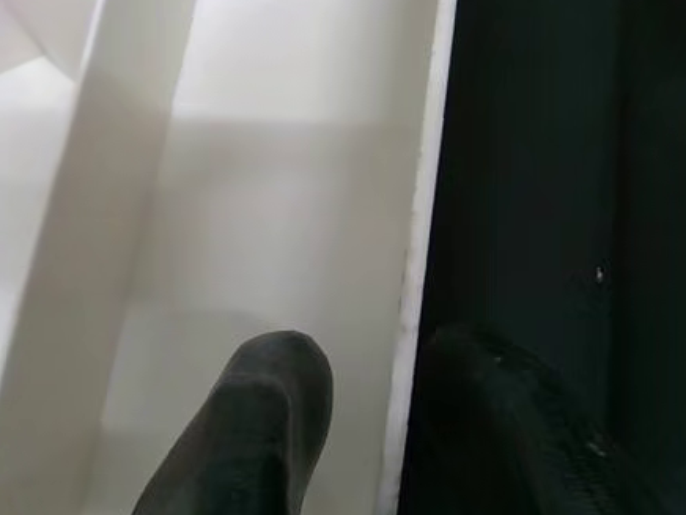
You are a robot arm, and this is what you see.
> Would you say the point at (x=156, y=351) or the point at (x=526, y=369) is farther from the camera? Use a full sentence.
Between the point at (x=156, y=351) and the point at (x=526, y=369), the more distant from the lens is the point at (x=156, y=351).
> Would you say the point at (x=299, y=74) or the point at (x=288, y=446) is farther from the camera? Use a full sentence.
Between the point at (x=299, y=74) and the point at (x=288, y=446), the more distant from the lens is the point at (x=299, y=74).
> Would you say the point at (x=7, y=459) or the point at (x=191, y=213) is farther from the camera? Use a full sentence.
Between the point at (x=7, y=459) and the point at (x=191, y=213), the more distant from the lens is the point at (x=191, y=213).
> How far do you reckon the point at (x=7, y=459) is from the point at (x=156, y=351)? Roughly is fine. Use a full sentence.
A string stretched from the point at (x=7, y=459) to the point at (x=156, y=351) would measure 4 centimeters.
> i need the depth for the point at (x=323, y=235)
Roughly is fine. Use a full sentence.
The camera is separated from the point at (x=323, y=235) by 14 centimeters.
